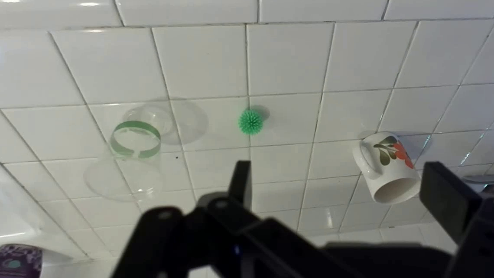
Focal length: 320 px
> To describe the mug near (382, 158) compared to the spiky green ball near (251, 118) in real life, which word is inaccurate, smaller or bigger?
smaller
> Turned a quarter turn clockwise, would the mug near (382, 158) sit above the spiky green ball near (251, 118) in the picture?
no
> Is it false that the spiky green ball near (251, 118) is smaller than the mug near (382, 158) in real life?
no
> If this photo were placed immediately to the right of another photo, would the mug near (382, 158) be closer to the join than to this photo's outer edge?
no
